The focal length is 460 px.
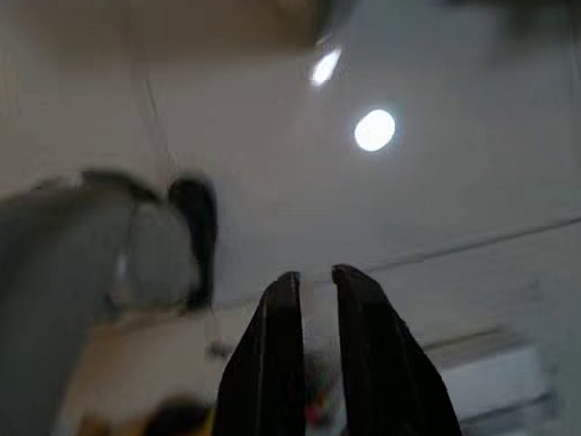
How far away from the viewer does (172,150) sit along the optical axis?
63.5 centimetres

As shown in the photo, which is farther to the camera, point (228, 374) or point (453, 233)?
point (453, 233)

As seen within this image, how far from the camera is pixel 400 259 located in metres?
0.675

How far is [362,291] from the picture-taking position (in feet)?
0.298

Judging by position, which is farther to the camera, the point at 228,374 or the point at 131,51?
the point at 131,51

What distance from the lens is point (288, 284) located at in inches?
3.93

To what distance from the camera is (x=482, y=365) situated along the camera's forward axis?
2.224 ft

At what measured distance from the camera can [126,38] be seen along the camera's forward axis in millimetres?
618

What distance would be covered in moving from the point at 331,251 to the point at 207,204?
0.188 meters

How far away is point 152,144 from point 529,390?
0.647 metres

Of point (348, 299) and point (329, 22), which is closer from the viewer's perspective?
point (348, 299)

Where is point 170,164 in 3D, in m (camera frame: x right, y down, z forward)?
(-0.167, -0.074, 0.638)

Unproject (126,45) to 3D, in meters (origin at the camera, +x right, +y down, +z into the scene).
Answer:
(-0.225, -0.237, 0.619)

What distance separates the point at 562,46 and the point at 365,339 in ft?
2.529

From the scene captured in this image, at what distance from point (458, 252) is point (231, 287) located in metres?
0.333

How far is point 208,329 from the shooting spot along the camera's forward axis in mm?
681

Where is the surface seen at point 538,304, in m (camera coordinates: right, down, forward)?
(0.364, 0.126, 0.692)

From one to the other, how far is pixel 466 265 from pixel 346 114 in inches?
11.04

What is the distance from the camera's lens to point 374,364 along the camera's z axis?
7.7 centimetres

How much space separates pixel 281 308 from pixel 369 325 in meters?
0.017

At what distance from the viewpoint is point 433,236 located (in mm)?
676
